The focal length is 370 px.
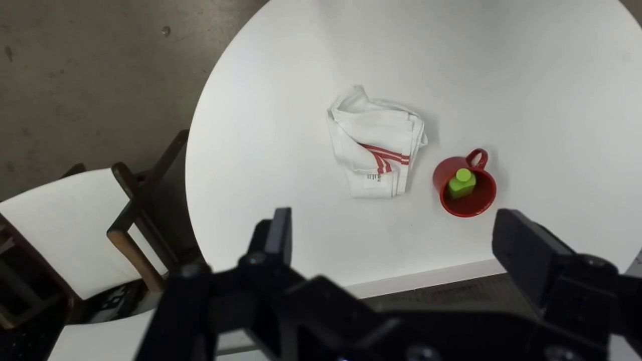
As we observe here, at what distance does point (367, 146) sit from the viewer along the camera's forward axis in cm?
66.1

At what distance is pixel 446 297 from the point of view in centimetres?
77.4

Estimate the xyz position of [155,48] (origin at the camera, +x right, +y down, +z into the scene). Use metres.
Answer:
(-0.642, -0.514, 1.421)

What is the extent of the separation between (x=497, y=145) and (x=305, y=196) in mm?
377

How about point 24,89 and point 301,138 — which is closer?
point 301,138

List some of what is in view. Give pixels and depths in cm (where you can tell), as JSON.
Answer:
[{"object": "glossy red mug", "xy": [446, 172]}, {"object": "white round table", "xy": [261, 125], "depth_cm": 70.8}]

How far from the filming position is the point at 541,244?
5.02 inches

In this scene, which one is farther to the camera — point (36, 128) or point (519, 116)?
point (36, 128)

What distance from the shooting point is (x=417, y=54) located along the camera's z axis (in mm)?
600

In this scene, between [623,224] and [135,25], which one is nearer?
[623,224]

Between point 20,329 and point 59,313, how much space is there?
135 mm

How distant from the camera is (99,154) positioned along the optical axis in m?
1.610

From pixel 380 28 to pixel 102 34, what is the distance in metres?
1.293

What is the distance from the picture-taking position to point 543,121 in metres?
0.625

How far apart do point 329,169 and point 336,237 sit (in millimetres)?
159

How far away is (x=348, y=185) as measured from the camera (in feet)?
2.352

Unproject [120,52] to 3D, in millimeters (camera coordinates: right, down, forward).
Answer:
(-788, -502, 1437)

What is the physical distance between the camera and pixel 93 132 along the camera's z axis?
1574 mm
